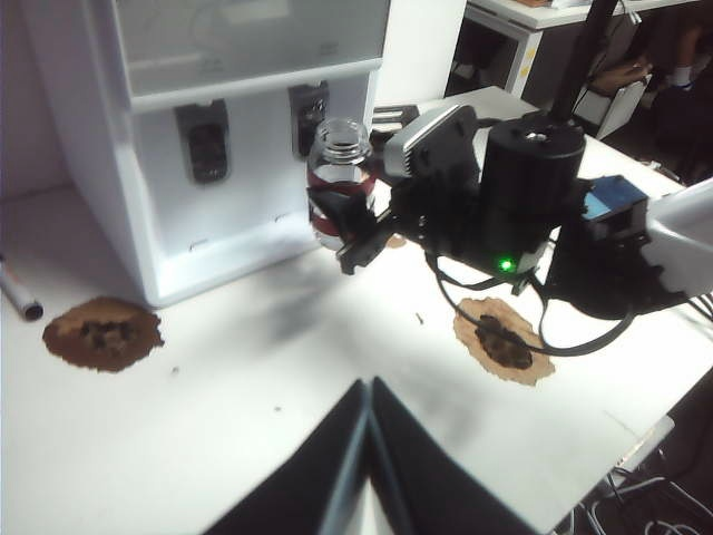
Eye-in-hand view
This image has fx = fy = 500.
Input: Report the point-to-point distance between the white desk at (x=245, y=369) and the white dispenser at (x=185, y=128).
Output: Approx. 21.7 cm
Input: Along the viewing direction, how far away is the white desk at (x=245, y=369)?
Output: Approx. 46.7 cm
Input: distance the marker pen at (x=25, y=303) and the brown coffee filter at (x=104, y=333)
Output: Approx. 8.0 cm
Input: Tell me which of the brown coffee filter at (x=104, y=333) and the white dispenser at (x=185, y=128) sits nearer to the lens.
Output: The white dispenser
